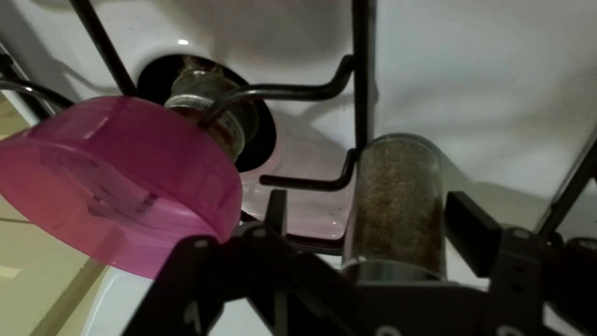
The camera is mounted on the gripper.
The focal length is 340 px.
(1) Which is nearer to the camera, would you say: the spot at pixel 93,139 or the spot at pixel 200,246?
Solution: The closer one is the spot at pixel 200,246.
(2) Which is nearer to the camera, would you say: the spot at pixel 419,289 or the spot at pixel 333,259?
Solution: The closer one is the spot at pixel 419,289.
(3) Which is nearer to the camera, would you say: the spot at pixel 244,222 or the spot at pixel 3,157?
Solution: The closer one is the spot at pixel 3,157.
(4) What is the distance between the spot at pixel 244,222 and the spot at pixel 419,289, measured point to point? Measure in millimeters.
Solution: Straight line: 147 mm.
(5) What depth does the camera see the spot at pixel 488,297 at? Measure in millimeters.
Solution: The spot at pixel 488,297 sits about 80 mm away.
